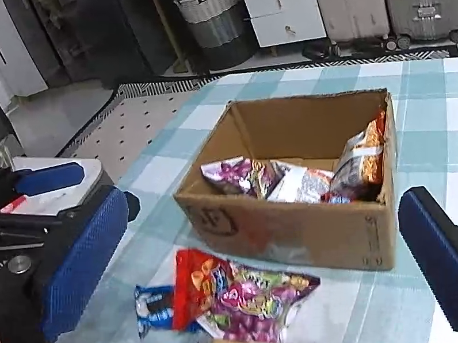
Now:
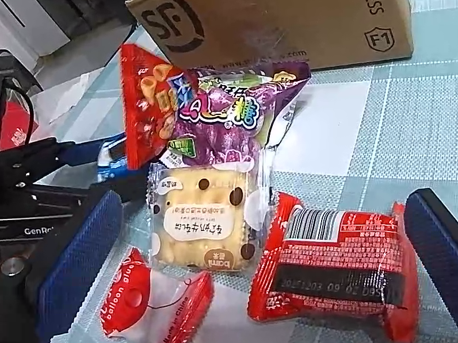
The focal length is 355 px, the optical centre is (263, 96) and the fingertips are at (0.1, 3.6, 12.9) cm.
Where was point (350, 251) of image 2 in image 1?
out of view
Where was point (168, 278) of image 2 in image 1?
out of view
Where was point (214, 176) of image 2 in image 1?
out of view
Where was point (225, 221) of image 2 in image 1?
out of view
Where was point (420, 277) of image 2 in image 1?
out of view
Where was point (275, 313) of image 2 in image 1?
out of view
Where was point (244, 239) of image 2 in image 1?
out of view
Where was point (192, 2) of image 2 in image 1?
[234, 215]
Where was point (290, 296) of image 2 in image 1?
out of view
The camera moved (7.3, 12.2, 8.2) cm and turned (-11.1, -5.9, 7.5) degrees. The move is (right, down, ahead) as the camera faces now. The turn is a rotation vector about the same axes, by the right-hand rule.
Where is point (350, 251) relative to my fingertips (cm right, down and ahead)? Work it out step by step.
In image 1: out of view, so can't triangulate
Estimated depth ≈ 13.8 cm
Right of the camera ≈ 3.7 cm
Down from the camera ≈ 6.6 cm
From the fingertips = (right, down, depth) - fingertips = (3.7, 6.6, 13.8) - (0.1, 3.6, 12.9) = (3.6, 3.0, 0.9) cm
Between the fingers? no
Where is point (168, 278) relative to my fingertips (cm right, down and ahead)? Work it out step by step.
In image 1: out of view, so can't triangulate
Estimated depth ≈ 17.8 cm
Right of the camera ≈ -5.5 cm
Down from the camera ≈ 10.4 cm
From the fingertips = (right, down, depth) - fingertips = (-5.5, 10.4, 17.8) - (0.1, 3.6, 12.9) = (-5.6, 6.8, 4.9) cm
Between the fingers? no
